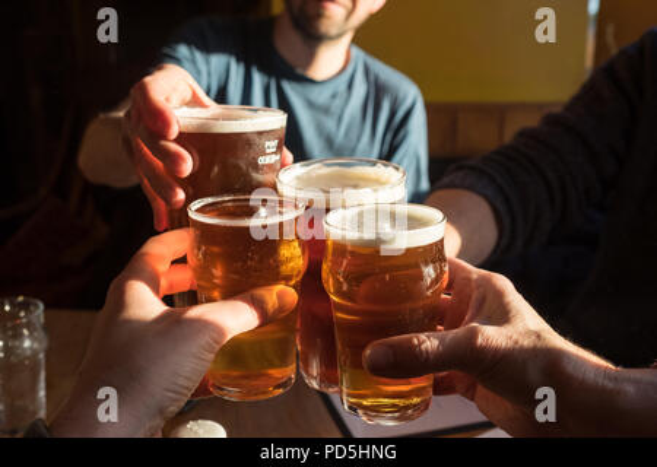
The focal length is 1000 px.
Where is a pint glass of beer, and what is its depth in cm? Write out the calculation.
Pixel: (324, 199)
Opposite edges: (307, 383), (345, 158)
Size in pixels = √((345 - 307)² + (383 - 158)²) = 228 px
True size ≈ 15.0 cm
Depth = focal length × true size / size in pixels = 1000 × 15.0 / 228 = 65.8 cm
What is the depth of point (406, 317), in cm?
58.8
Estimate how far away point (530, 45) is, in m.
0.608
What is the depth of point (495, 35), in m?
0.609
